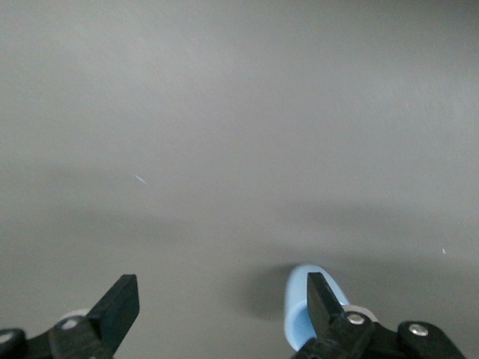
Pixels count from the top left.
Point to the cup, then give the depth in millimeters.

(297, 314), 337 mm

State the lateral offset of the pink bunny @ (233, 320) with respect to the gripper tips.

I can't answer that: there isn't a pink bunny in the photo.

